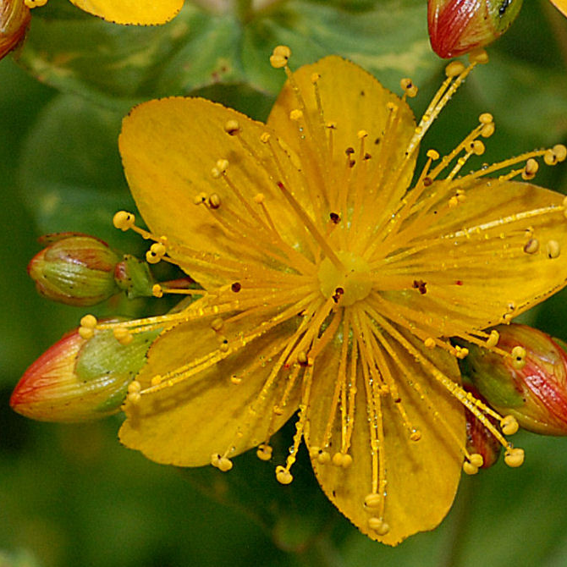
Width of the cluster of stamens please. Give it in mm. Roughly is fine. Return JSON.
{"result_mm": 18}
